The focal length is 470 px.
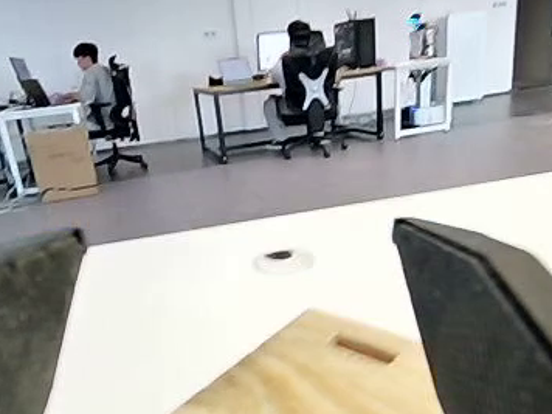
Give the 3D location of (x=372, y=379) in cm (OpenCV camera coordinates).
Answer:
(5.1, 9.2, 25.6)

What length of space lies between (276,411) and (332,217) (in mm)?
384

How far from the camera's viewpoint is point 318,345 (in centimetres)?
28.6

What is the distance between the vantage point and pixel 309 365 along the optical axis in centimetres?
26.9

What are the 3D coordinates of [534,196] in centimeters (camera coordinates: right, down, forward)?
(30.3, -1.2, 60.4)

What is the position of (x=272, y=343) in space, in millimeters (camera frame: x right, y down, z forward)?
(-3, 84, 289)

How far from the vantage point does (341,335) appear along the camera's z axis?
0.969 ft

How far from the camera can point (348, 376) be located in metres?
0.259

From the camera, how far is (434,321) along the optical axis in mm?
85

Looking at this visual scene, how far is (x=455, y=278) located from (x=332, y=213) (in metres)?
0.538

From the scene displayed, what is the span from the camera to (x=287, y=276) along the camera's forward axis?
0.451 m

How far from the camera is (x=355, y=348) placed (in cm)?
28.9

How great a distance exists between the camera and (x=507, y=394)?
0.217ft

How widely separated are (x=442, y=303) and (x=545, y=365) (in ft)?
0.076

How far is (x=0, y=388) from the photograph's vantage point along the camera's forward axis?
62 millimetres
